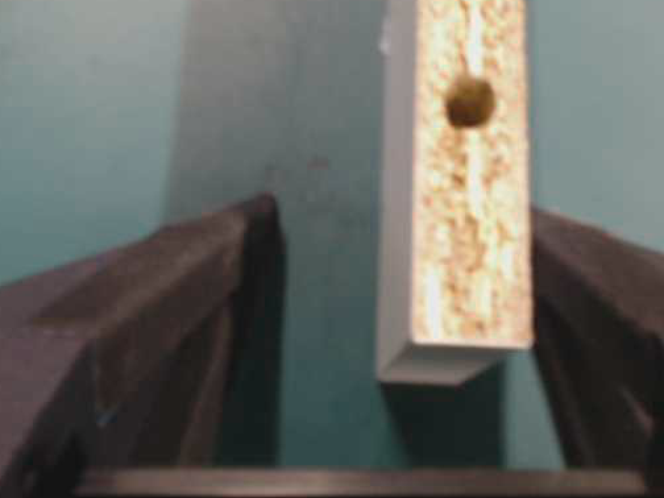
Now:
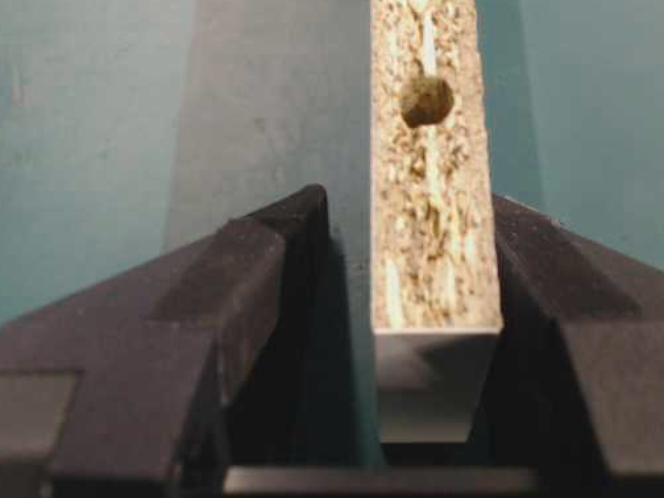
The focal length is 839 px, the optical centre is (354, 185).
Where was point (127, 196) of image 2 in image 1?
[146, 181]
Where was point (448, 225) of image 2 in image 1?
moved
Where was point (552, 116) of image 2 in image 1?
[539, 138]
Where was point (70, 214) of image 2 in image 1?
[92, 194]
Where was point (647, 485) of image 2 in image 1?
on the gripper
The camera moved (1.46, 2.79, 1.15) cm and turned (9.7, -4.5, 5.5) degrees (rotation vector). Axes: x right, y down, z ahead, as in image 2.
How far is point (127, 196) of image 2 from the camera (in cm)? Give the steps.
In image 1: (146, 181)
Lens distortion: small
Corrected for the turn = (146, 181) rotated by (-9.7, 4.5, -5.5) degrees = (220, 340)
Disparity in y = 340 - 196 = 144 px
Pixels from centre = 340 - 185 = 155 px
Depth = (focal length * move down - pixels from centre * move ahead) / disparity = (839 * 2.79 - 155 * 1.15) / 144 = (2340.81 - 178.25) / 144 = 2162.56 / 144 = 15.0 cm
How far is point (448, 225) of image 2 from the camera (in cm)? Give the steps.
In image 1: it moved, so can't triangulate
Estimated depth: about 10.2 cm
